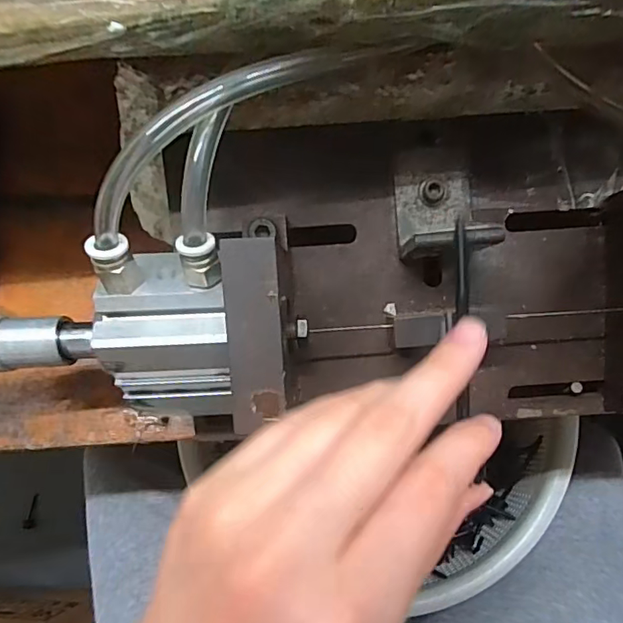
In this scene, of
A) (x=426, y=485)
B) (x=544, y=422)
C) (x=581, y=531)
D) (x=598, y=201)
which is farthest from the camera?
(x=544, y=422)

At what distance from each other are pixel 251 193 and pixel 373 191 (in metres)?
0.06

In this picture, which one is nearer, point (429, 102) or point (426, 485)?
point (426, 485)

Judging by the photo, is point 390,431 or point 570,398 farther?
point 570,398

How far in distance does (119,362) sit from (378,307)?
12.1 cm

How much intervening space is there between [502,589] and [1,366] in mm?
396

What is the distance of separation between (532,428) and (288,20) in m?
0.42

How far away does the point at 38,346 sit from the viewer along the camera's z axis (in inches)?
8.57

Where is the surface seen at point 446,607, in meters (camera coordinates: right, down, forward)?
(0.115, 0.251, 0.384)

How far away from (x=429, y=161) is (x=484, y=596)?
354mm

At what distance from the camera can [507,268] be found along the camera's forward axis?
24.5 centimetres

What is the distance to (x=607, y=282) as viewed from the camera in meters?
0.24

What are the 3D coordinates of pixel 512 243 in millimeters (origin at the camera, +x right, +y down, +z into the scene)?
(100, -31, 246)

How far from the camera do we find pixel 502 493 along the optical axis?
45.8 centimetres

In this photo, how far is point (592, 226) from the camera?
24.4 centimetres

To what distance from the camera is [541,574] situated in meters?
0.38

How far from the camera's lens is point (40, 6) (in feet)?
0.57

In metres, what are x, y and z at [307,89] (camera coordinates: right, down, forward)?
(0.000, -0.105, 0.266)

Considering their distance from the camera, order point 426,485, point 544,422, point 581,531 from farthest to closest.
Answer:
point 544,422 → point 581,531 → point 426,485

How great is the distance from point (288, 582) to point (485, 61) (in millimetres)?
267

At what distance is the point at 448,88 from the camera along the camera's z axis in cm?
26.1

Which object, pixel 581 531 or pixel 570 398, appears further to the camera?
pixel 581 531

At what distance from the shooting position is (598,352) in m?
0.24
